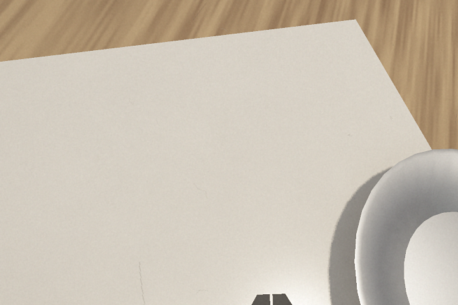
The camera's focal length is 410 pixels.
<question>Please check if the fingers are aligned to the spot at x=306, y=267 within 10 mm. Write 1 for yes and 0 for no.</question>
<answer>0</answer>
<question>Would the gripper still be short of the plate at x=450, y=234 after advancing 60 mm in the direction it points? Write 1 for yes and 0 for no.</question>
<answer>1</answer>
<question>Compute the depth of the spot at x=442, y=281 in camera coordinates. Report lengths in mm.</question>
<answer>199 mm</answer>
